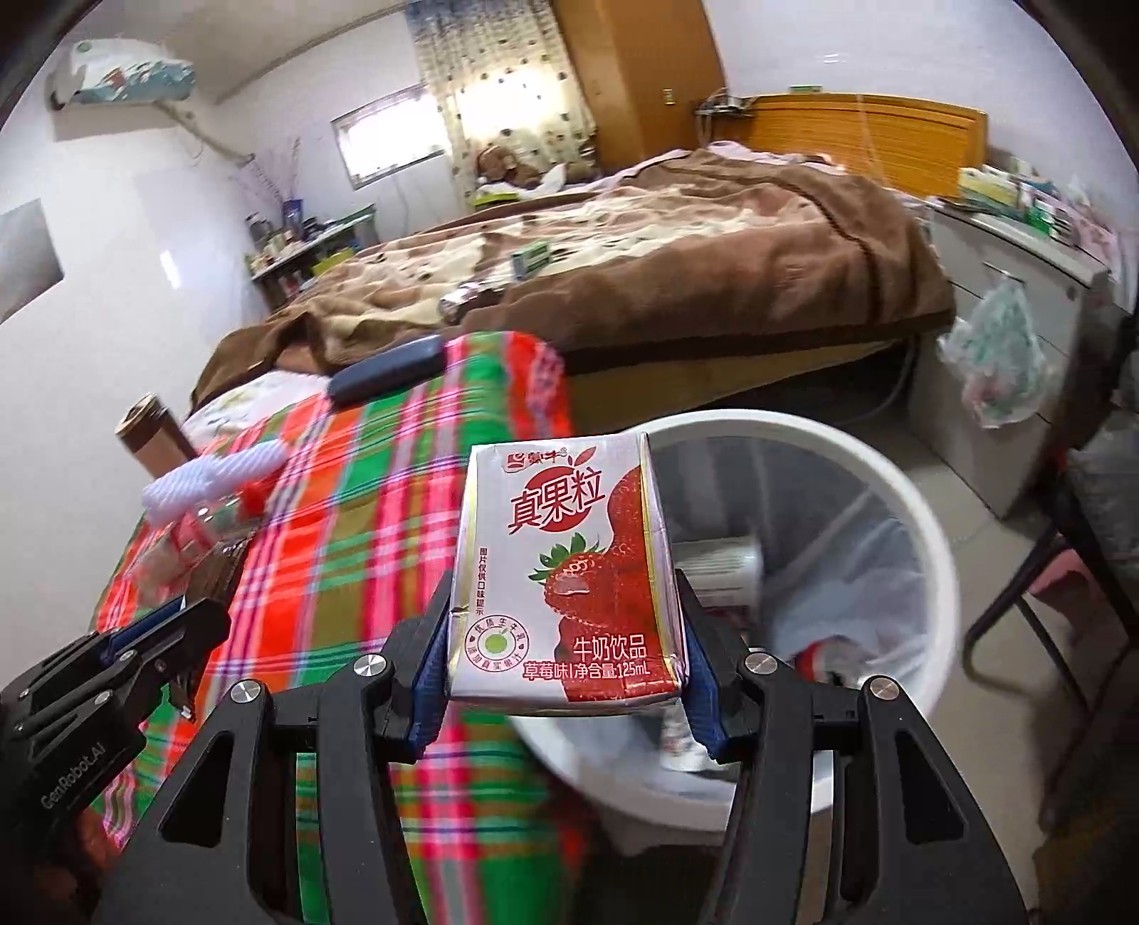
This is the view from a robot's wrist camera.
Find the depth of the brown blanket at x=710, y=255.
The depth is 62.1 centimeters.

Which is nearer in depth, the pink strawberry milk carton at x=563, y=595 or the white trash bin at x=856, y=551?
The pink strawberry milk carton is nearer the lens.

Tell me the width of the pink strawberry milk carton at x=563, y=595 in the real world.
That'd be about 5.0 centimeters.

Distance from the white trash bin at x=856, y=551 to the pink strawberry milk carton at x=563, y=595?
Approximately 22.8 centimeters.

